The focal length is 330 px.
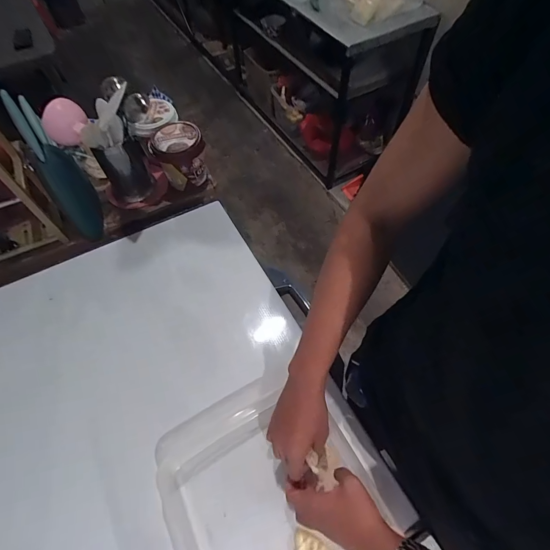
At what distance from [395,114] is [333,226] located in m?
0.74

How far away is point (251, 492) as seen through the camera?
548 mm

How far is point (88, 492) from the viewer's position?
0.58m

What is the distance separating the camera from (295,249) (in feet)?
5.97

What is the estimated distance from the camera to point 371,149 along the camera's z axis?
197.1 centimetres

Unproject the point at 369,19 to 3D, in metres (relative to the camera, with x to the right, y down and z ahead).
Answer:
(0.394, -1.060, 1.337)

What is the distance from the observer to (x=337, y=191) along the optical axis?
1.96m

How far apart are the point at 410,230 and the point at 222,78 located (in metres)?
2.58

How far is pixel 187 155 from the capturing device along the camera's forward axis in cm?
80.8

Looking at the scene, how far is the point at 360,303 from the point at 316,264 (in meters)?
1.34

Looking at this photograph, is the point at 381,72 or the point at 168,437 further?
the point at 381,72

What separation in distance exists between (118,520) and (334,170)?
74.67 inches

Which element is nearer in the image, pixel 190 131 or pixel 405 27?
pixel 190 131

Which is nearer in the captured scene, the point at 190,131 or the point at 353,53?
the point at 190,131

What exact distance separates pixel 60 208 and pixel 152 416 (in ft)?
1.73

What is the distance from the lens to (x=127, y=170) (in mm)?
876

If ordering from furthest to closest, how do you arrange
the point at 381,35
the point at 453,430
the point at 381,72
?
the point at 381,72
the point at 381,35
the point at 453,430

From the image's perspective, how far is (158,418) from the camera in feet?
2.11

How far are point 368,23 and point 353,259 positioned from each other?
4.539 feet

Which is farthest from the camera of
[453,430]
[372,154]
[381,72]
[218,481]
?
[372,154]

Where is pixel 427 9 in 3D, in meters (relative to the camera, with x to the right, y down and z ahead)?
(0.667, -1.163, 1.403)

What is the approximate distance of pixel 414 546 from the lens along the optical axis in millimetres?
379

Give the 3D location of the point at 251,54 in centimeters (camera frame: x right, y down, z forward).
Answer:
(-15.4, -146.0, 215.1)
